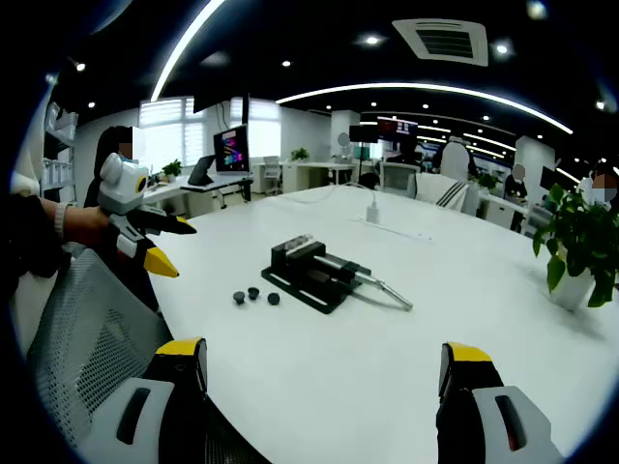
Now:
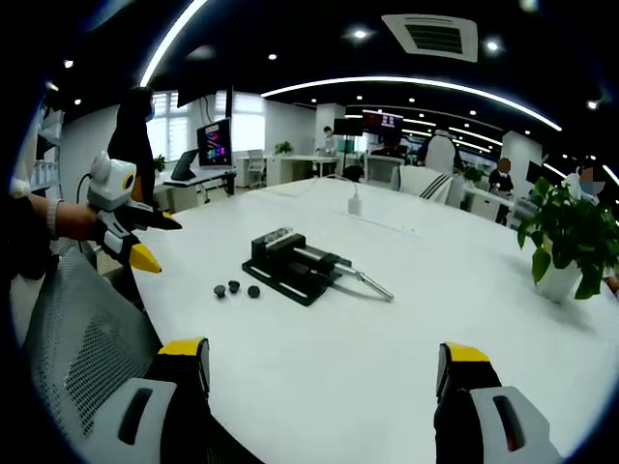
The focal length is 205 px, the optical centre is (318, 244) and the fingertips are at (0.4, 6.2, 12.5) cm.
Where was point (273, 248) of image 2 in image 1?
[293, 256]
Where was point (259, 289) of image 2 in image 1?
[279, 296]
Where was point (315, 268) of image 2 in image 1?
[336, 276]
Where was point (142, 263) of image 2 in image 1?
[158, 267]
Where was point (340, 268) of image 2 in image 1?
[360, 276]
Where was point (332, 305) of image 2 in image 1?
[351, 314]
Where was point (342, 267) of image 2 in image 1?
[362, 275]
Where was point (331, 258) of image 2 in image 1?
[351, 266]
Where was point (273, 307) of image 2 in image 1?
[292, 314]
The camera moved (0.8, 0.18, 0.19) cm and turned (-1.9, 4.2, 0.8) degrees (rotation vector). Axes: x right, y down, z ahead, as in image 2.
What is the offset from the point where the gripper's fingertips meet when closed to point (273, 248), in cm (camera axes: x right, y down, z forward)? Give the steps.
Match in image 1: (293, 256)
Lens distortion: small
Corrected for the turn = (293, 256) rotated by (1.9, -4.2, -0.8) degrees = (278, 250)
Disparity in x = 278 - 273 = 5 px, too small to triangulate
Depth by eye ≈ 31.6 cm
Right of the camera ≈ -7.2 cm
Down from the camera ≈ 0.6 cm
From the fingertips = (right, down, depth) - fingertips = (-7.2, 0.6, 31.6) - (0.4, 6.2, 12.5) = (-7.6, -5.6, 19.1) cm
Would the fingertips close on that exact spot? no
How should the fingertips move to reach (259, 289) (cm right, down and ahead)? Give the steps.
Match in image 1: (279, 296)
Lens distortion: small
Corrected for the turn = (279, 296) rotated by (1.9, -4.2, -0.8) degrees = (264, 290)
Disparity in x = 264 - 259 = 5 px, too small to triangulate
Depth by eye ≈ 27.5 cm
Right of the camera ≈ -8.4 cm
Down from the camera ≈ 6.3 cm
From the fingertips = (right, down, depth) - fingertips = (-8.4, 6.3, 27.5) - (0.4, 6.2, 12.5) = (-8.8, 0.1, 15.0) cm
Would the fingertips close on that exact spot? no
